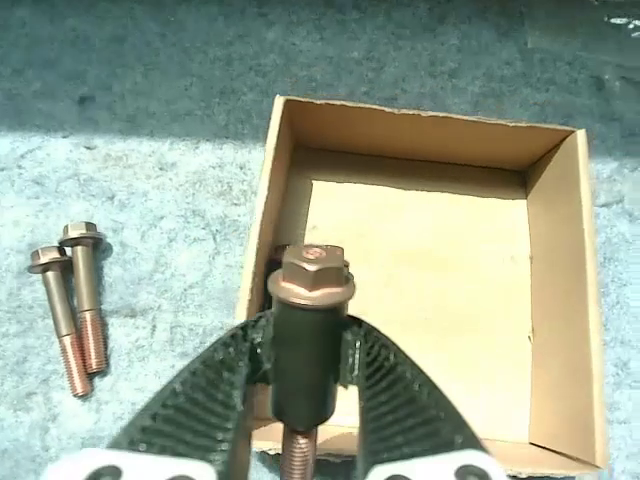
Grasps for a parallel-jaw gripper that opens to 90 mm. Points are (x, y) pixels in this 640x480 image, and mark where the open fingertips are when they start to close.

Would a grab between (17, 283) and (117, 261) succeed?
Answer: Yes

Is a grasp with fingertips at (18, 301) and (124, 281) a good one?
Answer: Yes

